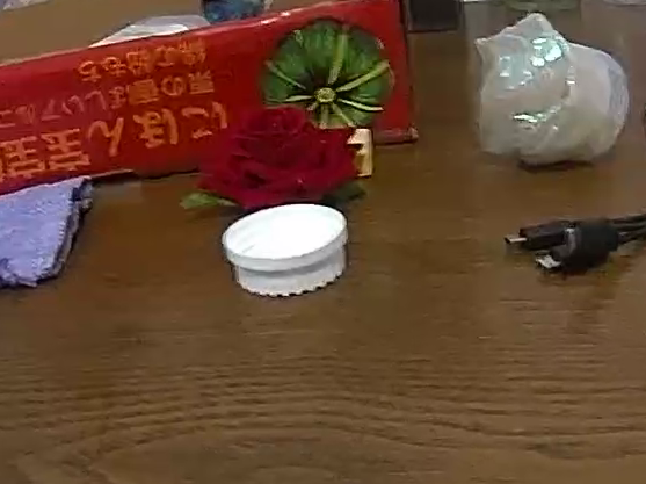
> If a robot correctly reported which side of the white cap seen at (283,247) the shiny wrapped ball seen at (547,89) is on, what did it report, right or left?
Right.
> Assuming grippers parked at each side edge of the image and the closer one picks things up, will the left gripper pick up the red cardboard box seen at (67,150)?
Yes.
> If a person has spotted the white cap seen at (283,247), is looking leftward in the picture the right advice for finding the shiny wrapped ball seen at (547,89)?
No.
